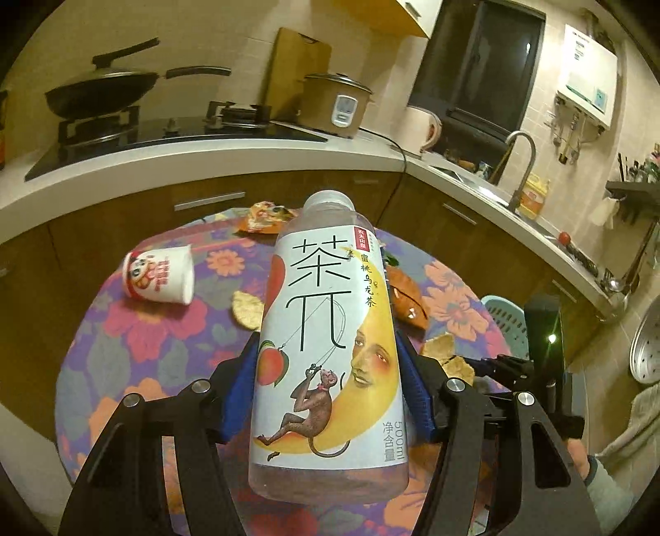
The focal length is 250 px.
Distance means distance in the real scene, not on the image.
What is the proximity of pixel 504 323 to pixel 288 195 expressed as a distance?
2.170ft

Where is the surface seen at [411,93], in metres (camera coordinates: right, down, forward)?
(0.520, -1.152, 1.268)

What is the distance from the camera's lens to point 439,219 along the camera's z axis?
2.907 feet

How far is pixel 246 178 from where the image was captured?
1.457ft

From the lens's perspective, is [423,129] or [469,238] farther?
[423,129]

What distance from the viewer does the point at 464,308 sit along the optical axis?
0.37 metres

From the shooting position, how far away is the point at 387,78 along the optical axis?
3.487 ft

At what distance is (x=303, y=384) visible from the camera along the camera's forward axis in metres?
0.08

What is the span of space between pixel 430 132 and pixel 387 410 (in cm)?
120.3

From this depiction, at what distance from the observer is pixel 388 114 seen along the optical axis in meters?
1.23

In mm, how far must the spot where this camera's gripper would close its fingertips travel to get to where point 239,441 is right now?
127

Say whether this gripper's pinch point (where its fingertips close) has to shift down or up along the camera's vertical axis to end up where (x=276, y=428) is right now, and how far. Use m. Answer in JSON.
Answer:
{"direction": "down", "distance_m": 0.018}

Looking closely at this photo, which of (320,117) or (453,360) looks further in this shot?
(320,117)

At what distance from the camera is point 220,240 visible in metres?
0.35

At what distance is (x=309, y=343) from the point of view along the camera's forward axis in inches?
3.58

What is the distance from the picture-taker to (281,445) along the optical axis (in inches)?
2.73

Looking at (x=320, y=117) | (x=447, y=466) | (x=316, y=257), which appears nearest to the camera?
(x=447, y=466)

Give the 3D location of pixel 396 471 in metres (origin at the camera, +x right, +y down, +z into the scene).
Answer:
(0.022, 0.066, 0.063)

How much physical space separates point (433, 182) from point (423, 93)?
0.94m

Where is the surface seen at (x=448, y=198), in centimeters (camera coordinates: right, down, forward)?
(43.4, -27.2, 82.9)

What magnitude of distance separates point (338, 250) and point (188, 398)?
88 millimetres

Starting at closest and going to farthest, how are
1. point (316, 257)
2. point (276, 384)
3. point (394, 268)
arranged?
point (276, 384) < point (316, 257) < point (394, 268)

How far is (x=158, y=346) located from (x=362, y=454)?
0.23 meters

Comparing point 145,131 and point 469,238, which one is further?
point 469,238

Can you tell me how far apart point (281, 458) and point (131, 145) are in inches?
19.03

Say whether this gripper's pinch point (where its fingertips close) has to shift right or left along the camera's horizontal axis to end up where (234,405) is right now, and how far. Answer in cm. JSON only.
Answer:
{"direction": "left", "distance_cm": 3.3}

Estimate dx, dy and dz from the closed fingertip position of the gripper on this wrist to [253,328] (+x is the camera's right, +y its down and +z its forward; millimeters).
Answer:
(-78, 22, 119)
